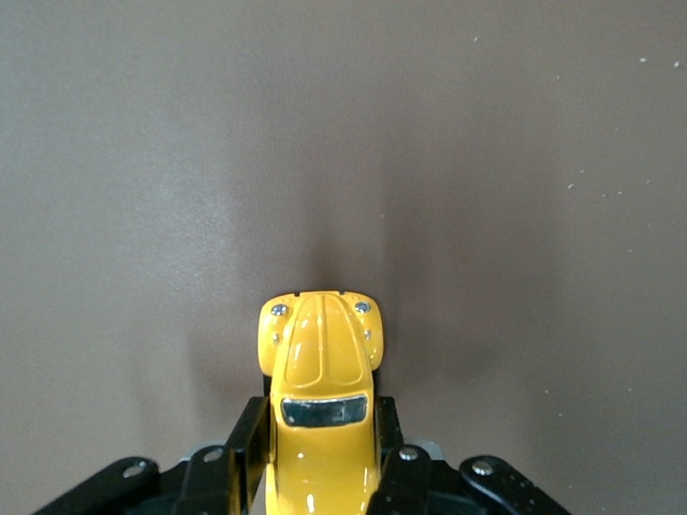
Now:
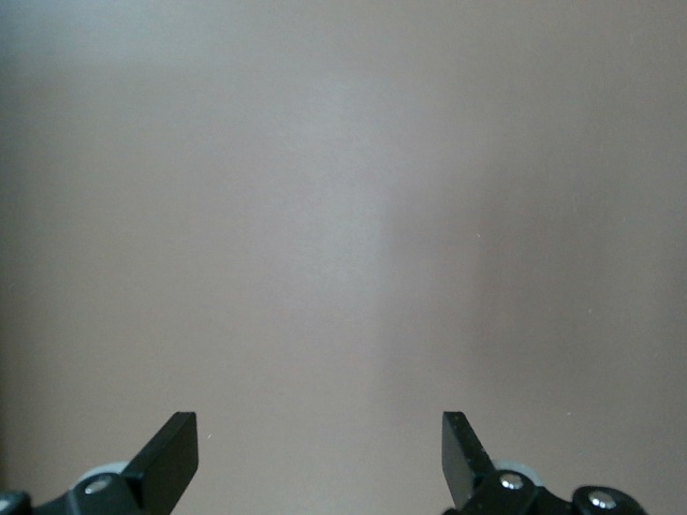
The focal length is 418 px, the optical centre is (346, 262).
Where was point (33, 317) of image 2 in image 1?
out of view
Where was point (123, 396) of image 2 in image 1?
out of view
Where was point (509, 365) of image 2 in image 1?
out of view
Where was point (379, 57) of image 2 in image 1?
[54, 260]
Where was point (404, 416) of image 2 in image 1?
out of view
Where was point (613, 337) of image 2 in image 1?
out of view
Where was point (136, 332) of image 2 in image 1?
out of view
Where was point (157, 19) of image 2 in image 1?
out of view
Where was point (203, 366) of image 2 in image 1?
out of view
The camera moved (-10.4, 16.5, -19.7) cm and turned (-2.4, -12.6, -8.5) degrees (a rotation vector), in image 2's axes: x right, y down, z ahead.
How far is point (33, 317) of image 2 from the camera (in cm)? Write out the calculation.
Match in image 1: out of view, so can't triangulate
Estimated depth ≈ 46.2 cm
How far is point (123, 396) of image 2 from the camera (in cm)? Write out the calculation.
Match in image 1: out of view, so can't triangulate
Estimated depth ≈ 45.8 cm
